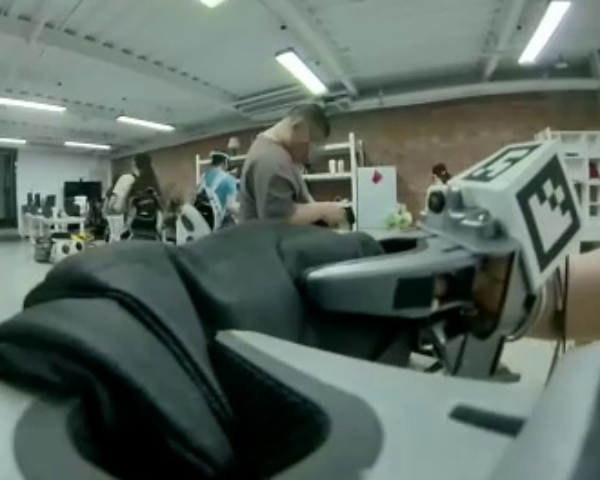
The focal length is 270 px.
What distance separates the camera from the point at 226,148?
14.389ft

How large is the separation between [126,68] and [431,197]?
11.109ft

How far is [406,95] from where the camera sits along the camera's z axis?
12.419 feet

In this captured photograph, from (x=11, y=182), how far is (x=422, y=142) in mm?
7149

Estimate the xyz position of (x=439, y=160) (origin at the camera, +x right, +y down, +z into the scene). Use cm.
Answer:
(207.4, -106.9, 401.5)

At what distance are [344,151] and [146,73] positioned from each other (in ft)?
9.67

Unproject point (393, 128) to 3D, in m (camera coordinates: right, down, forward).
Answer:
(1.494, -1.627, 4.132)

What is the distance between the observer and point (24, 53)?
1513mm

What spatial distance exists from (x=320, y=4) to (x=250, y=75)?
5.455 feet

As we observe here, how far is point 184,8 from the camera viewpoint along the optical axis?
1.76 m

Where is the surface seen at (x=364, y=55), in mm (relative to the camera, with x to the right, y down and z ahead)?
(955, -2234, 3132)

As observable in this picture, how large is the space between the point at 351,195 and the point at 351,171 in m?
0.39

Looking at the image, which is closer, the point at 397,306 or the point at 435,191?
the point at 397,306

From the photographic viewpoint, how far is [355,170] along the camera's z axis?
12.666 ft

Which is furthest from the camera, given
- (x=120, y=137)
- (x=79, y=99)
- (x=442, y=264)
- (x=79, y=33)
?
(x=120, y=137)

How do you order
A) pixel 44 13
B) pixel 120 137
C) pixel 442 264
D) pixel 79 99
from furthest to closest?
pixel 120 137
pixel 79 99
pixel 44 13
pixel 442 264

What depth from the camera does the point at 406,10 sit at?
7.305 ft

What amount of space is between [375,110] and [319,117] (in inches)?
136.76

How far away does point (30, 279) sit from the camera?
2.36 m

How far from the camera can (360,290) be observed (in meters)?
0.18

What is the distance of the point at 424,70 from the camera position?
3594 mm

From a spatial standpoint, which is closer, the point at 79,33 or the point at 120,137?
the point at 79,33

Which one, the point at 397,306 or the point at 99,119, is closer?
the point at 397,306
